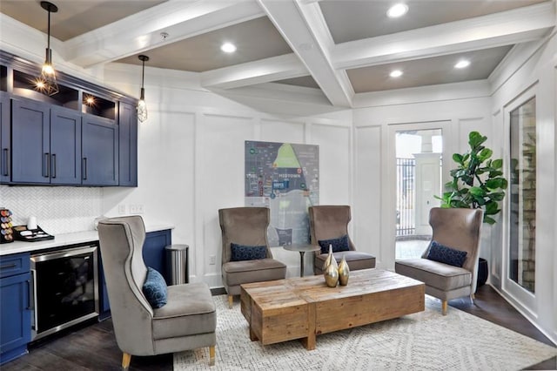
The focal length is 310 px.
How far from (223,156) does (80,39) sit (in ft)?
6.86

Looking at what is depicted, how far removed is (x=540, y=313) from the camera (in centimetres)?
303

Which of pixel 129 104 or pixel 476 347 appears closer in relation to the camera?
pixel 476 347

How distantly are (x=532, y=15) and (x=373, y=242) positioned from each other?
11.5 ft

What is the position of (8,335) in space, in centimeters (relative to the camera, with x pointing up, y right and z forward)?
(-118, -212, 243)

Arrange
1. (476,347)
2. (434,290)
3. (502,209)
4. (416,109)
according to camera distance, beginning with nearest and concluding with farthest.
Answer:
(476,347)
(434,290)
(502,209)
(416,109)

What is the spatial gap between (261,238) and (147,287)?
6.79 ft

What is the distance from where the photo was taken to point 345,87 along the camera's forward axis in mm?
4484

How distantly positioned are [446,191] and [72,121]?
16.5ft

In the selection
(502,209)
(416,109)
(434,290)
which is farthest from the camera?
(416,109)

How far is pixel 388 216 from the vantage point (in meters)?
5.06

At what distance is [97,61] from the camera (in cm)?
341

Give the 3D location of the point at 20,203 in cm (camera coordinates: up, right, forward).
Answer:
(-18, -254, 305)

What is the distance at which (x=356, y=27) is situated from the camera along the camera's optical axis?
122 inches

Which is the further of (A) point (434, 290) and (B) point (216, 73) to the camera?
(B) point (216, 73)

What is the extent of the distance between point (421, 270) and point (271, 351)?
200cm

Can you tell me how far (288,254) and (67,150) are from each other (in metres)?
3.20

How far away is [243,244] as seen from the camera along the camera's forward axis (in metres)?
4.18

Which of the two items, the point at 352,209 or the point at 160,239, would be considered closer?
the point at 160,239

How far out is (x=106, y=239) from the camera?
7.32 feet

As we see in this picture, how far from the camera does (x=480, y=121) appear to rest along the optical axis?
4574mm

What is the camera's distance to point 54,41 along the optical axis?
3248 millimetres

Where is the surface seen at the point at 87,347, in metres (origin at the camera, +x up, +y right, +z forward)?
(-1.40, -1.66, 2.69)
